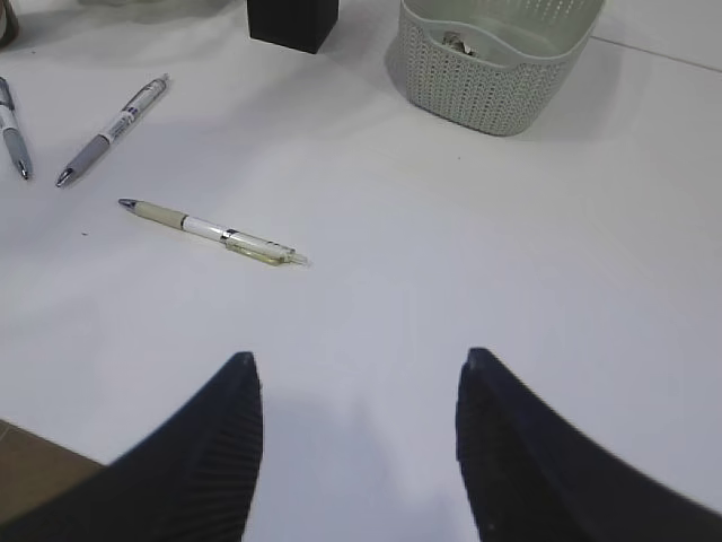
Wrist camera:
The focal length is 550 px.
**Question:** Quick one: depth of the spot at pixel 216,390?
a) 0.097 m
b) 0.140 m
**Answer:** a

**Question:** Report the depth value at the spot at pixel 326,207.
a) 0.846 m
b) 1.640 m
c) 0.436 m
d) 3.181 m
**Answer:** c

**Question:** Could you check which is nearer to the camera, the spot at pixel 403,333 or the spot at pixel 168,514?
a) the spot at pixel 168,514
b) the spot at pixel 403,333
**Answer:** a

**Question:** Say whether the spot at pixel 476,130 is located less than 0.24 m from the camera that shot this.
a) Yes
b) No
**Answer:** b

**Question:** Where along the depth axis is the spot at pixel 313,296, counting from the camera?
a) 0.817 m
b) 1.725 m
c) 0.183 m
d) 0.387 m
**Answer:** d

**Question:** How far does the camera sit from the spot at pixel 222,351?
a) 0.164 m
b) 0.357 m
c) 0.075 m
d) 0.034 m
**Answer:** b

